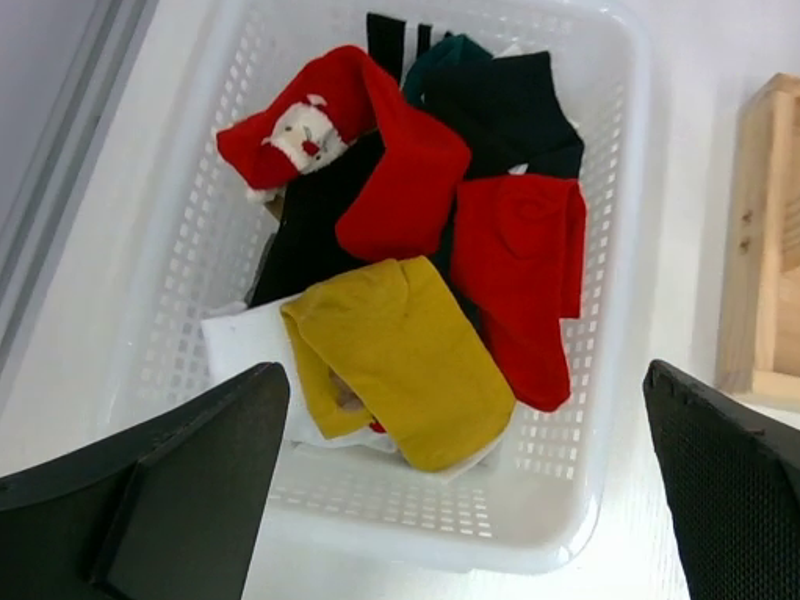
Test item: indicate whether the white basket at pixel (518, 513) is located left or right of the gripper. Tell me briefly. Confirmed: right.
How far ahead of the fingertips is the mustard yellow sock at pixel (387, 325), measured along the gripper's pointing direction? Tell me briefly. 121 mm.
What's the lateral misalignment of the mustard yellow sock at pixel (387, 325) relative to the jaws? Tell me briefly. Around 39 mm left.
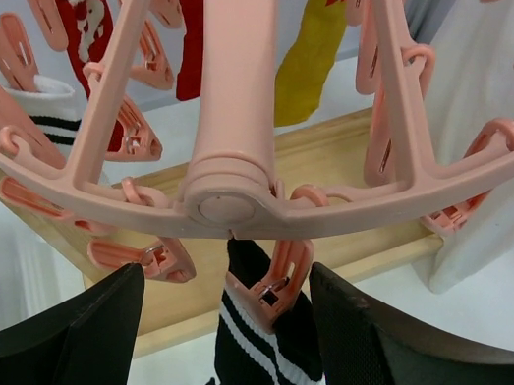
Test item: indicate whether the white garment at pixel (476, 87) is located left or right of the gripper. Tell me briefly. Confirmed: right.
How far ahead of the fingertips is the white garment at pixel (476, 87), measured along the gripper's pointing direction? Tell me briefly. 291 mm.
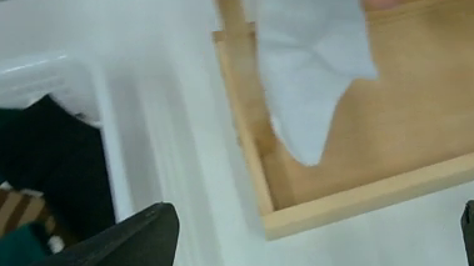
Test item: indicate whether the white basket at pixel (20, 83) is located left or right of the gripper. Tell me briefly. Confirmed: left.
How far ahead of the fingertips is the white basket at pixel (20, 83), measured along the gripper's pointing direction? Tell me briefly. 278 mm.
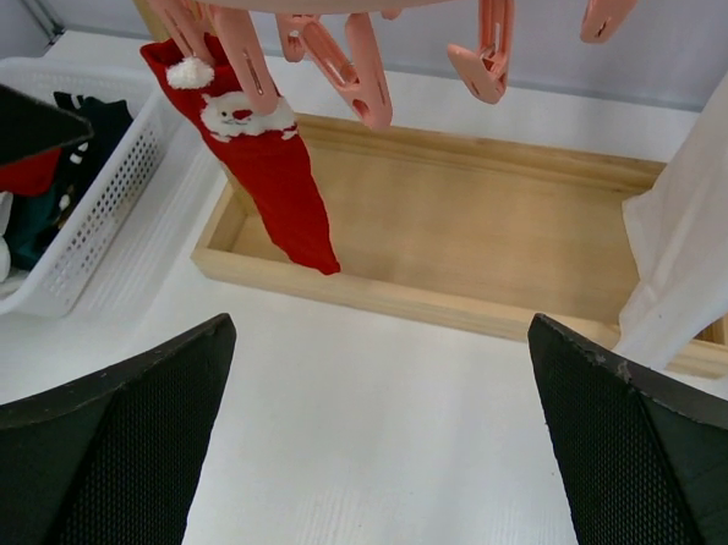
Test item: indicate whether the red sock at pixel (262, 149) is located left or right of the gripper. Tell me briefly. Confirmed: left.
How far ahead of the fingertips is the red sock at pixel (262, 149), measured along the gripper's pointing direction? Tell me briefly. 180 mm.
